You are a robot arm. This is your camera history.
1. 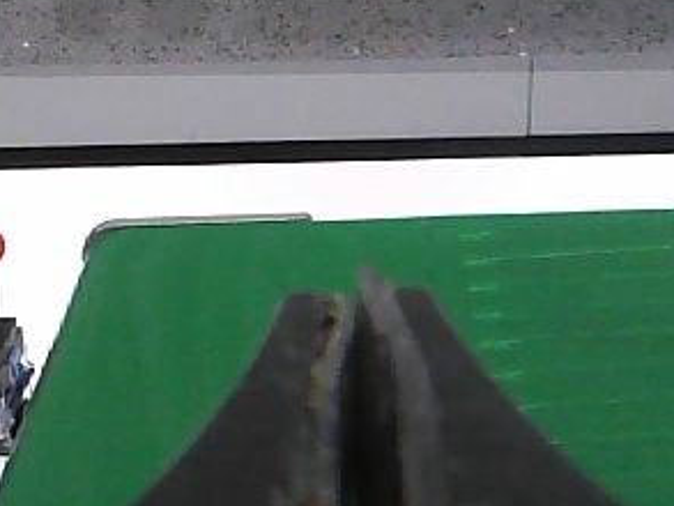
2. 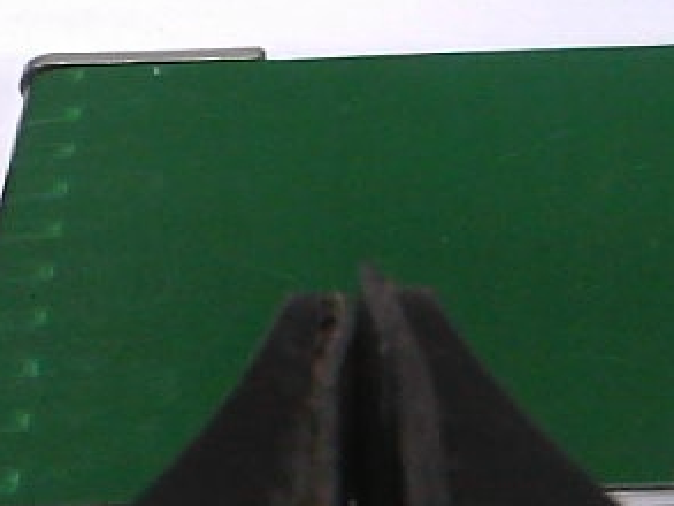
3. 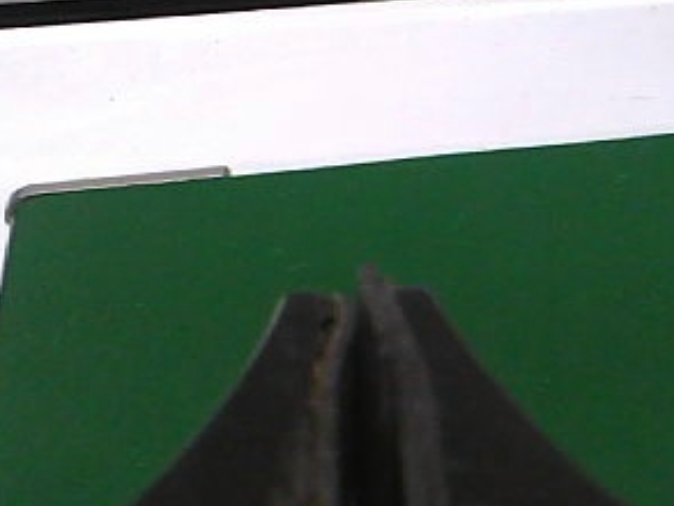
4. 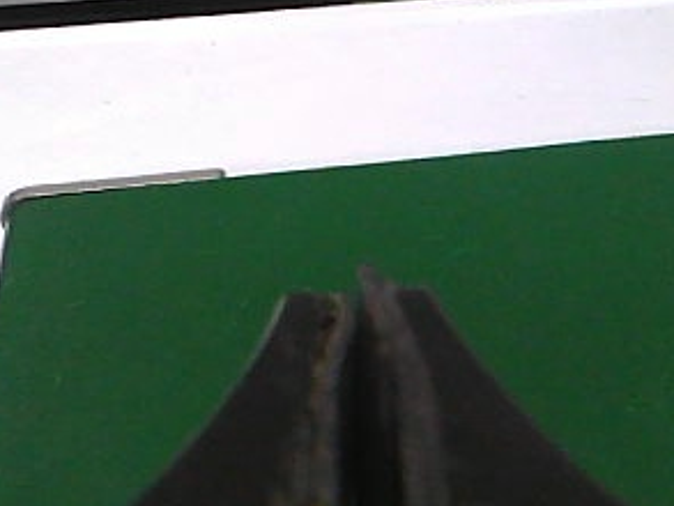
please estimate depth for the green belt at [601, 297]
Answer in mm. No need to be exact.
Roughly 364mm.
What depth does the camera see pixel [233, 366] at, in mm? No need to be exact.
Roughly 356mm.
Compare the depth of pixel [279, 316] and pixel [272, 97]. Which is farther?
Pixel [272, 97].
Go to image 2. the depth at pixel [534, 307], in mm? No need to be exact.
Roughly 306mm.
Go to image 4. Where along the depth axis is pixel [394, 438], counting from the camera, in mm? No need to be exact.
Roughly 98mm.
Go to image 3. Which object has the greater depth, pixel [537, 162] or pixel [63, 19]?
Pixel [63, 19].
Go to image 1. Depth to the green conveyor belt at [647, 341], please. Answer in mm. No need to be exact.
Roughly 330mm.
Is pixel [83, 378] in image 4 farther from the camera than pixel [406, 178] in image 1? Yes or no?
No.
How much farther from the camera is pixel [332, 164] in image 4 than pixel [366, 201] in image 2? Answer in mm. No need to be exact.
178mm.
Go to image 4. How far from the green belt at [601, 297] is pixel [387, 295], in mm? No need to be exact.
Roughly 257mm.
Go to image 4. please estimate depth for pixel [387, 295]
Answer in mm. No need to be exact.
Roughly 119mm.
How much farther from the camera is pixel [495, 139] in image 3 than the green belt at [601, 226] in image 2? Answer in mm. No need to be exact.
188mm.
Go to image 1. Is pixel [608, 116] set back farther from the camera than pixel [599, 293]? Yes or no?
Yes.
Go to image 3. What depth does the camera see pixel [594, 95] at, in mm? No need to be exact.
Roughly 524mm.
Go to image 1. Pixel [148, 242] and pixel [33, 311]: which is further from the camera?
Pixel [33, 311].
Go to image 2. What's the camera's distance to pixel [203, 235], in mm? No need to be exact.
Roughly 323mm.
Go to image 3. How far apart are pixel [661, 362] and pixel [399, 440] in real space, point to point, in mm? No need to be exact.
Roughly 264mm.
